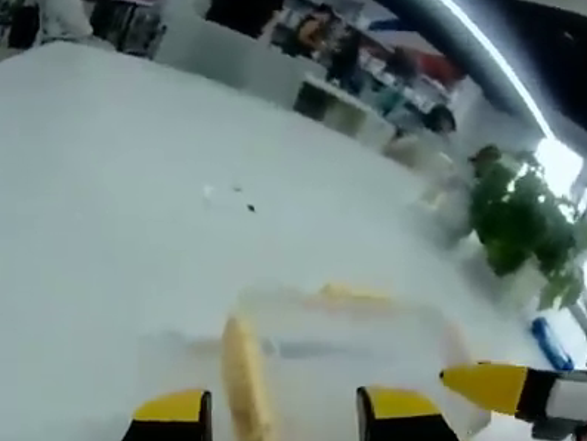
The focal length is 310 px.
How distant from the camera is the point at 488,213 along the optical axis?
570 millimetres

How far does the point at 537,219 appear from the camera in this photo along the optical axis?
1.510 feet

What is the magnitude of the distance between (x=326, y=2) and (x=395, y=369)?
16.410ft

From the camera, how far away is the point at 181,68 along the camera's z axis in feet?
2.457

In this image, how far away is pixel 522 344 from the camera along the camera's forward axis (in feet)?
1.461

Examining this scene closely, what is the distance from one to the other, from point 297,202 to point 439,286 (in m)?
0.250

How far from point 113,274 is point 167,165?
0.174 m

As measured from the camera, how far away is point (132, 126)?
14.28 inches

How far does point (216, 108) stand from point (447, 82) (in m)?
5.255

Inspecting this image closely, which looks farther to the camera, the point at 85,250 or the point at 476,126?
the point at 476,126

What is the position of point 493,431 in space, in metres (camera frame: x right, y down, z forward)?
(0.217, 0.218, 0.227)

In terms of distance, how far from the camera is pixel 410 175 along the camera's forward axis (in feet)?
3.511

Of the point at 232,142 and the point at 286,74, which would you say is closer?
the point at 232,142

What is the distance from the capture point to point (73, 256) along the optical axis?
176mm

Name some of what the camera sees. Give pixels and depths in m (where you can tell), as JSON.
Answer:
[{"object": "white table", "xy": [27, 230], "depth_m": 0.167}, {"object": "yellow latch", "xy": [244, 385]}, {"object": "potted plant", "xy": [530, 216], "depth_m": 0.473}, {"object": "clear plastic container", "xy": [345, 370]}]

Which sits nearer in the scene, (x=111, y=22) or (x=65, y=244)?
(x=65, y=244)

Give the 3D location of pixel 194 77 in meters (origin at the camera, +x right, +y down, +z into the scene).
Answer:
(-0.257, -0.381, 0.740)

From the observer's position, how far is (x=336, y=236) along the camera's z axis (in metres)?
0.389
